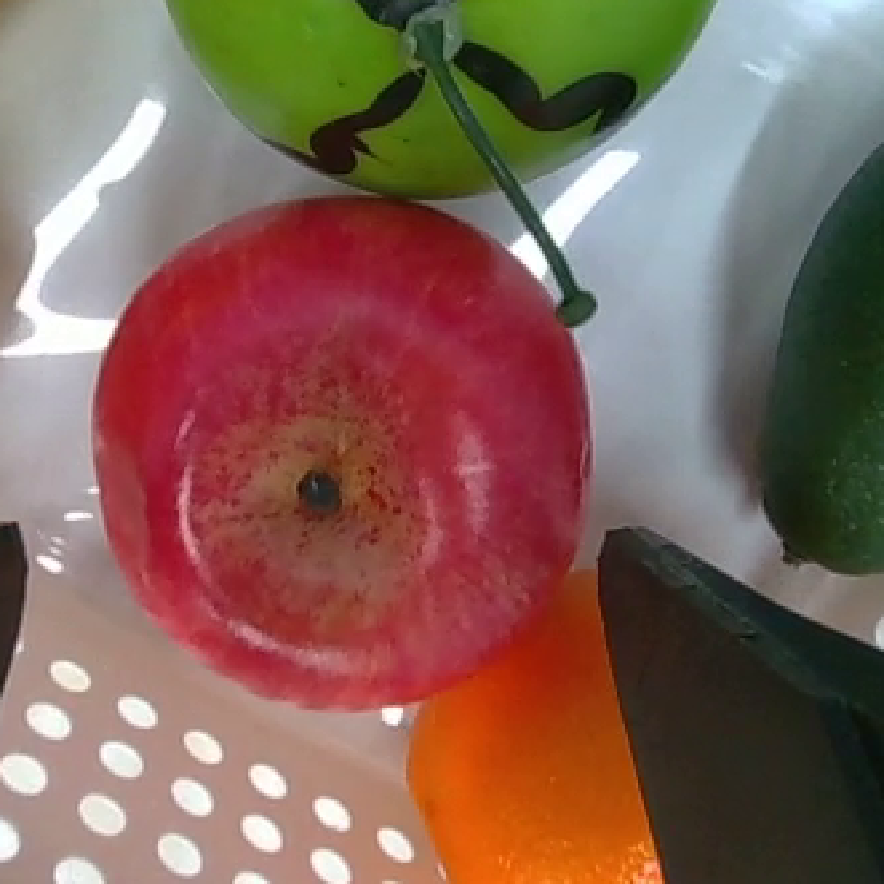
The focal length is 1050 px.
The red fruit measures 0.072 meters across.
